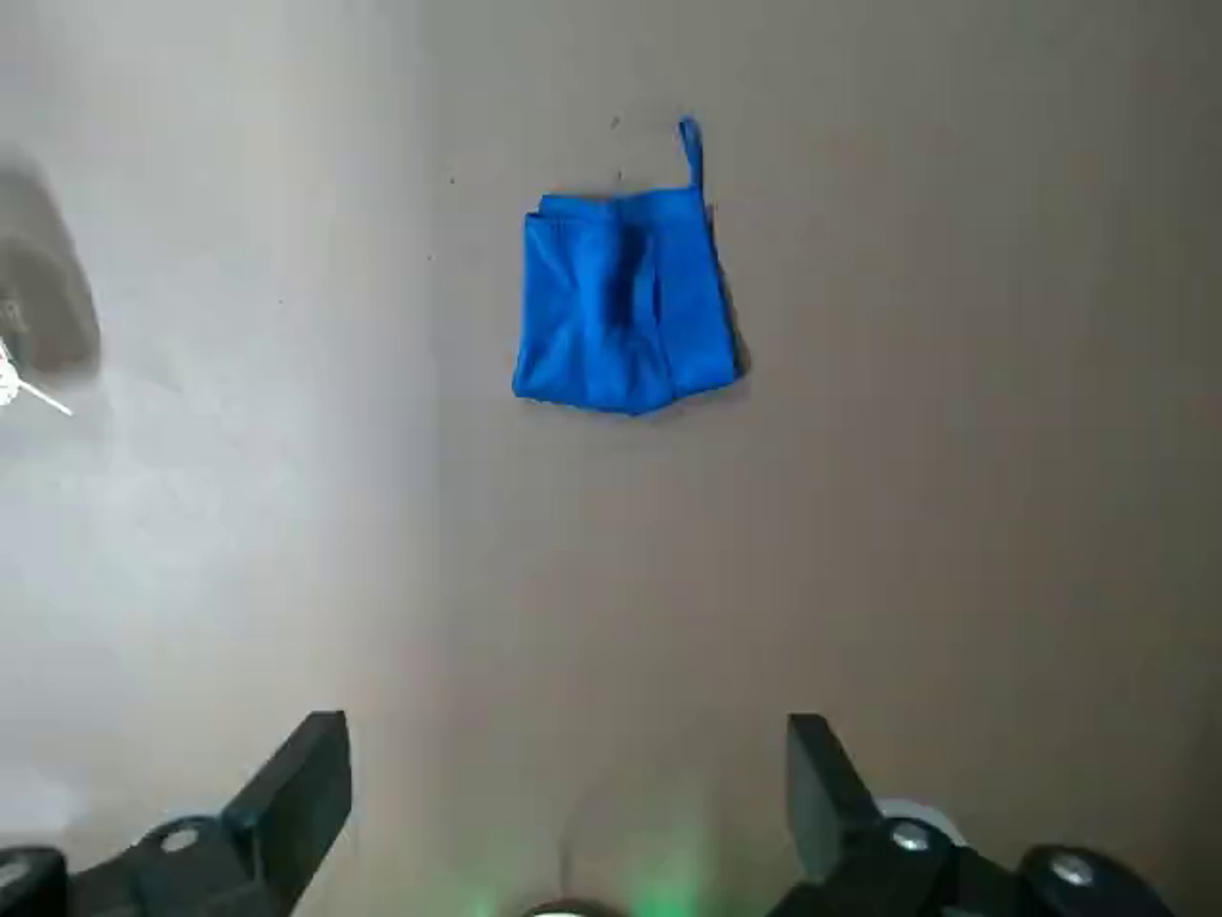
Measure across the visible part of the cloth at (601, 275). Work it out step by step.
Physical size ≈ 13.8 cm
Edge pixels: (524, 289), (715, 257)
Size in pixels = √((715 - 524)² + (289 - 257)²) = 194 px
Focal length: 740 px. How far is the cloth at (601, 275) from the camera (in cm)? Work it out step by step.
Distance = focal length × physical size / size in pixels = 740 × 13.8 / 194 = 52.6 cm
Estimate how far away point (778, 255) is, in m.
0.533
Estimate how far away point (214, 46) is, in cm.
49.8
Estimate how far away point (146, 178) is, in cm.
51.9
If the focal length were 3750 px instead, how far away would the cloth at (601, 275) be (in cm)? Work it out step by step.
Distance = focal length × physical size / size in pixels = 3750 × 13.8 / 194 = 266.8 cm
